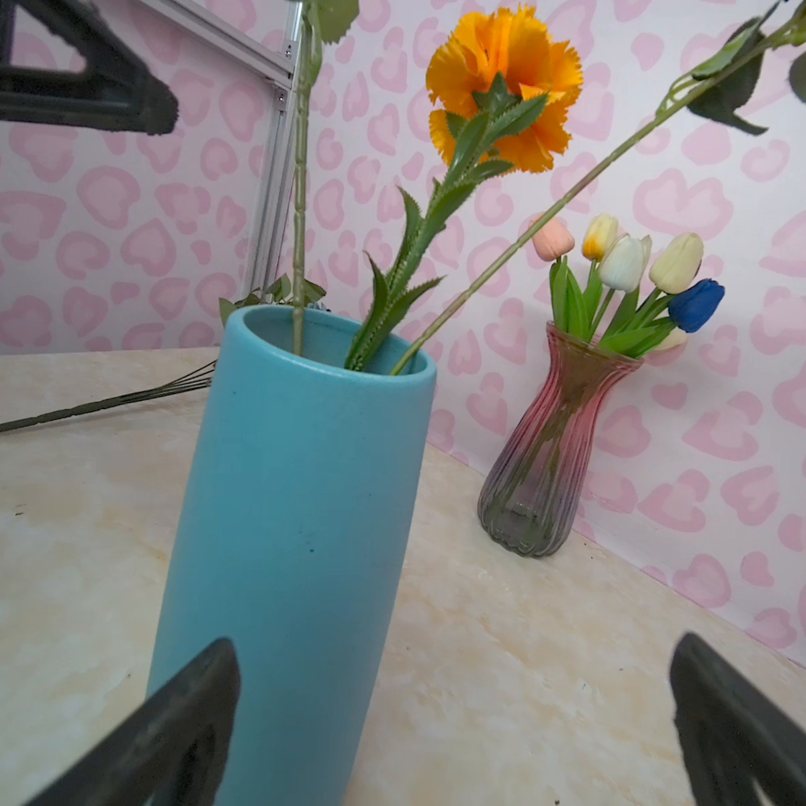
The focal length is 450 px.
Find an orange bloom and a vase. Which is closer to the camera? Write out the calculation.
Orange bloom: pixel (503, 43), depth ≈ 21.6 cm
Vase: pixel (310, 443), depth ≈ 13.3 cm
Comparison: 13.3 < 21.6
Answer: vase
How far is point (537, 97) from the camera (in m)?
0.209
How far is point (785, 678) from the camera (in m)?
0.432
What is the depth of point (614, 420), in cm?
55.4
